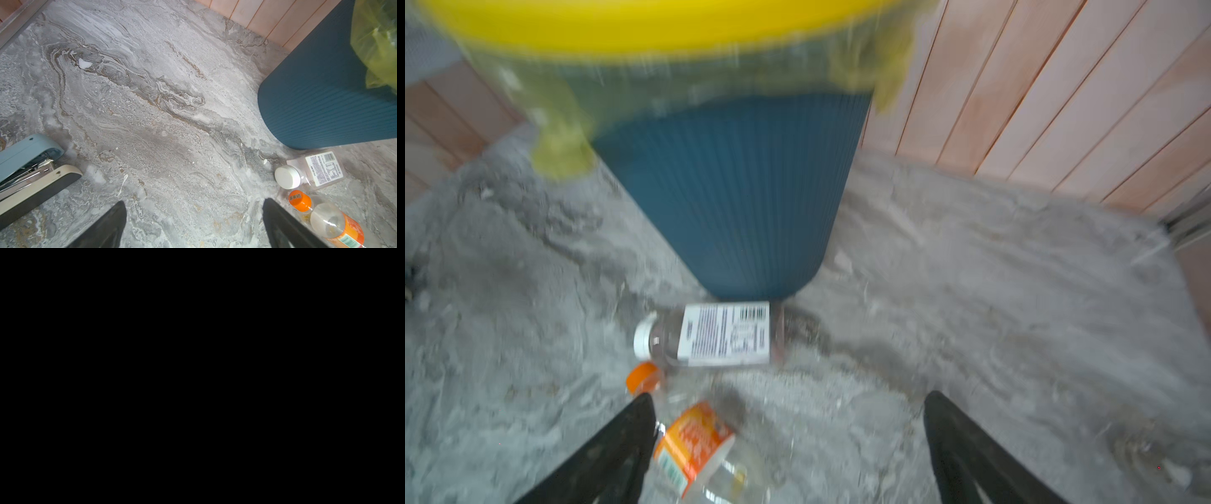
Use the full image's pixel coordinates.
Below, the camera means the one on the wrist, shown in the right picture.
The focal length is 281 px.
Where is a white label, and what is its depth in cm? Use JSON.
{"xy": [723, 334], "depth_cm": 29.4}
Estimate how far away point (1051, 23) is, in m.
0.33
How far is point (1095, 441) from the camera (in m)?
0.27
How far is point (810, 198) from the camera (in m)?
0.21
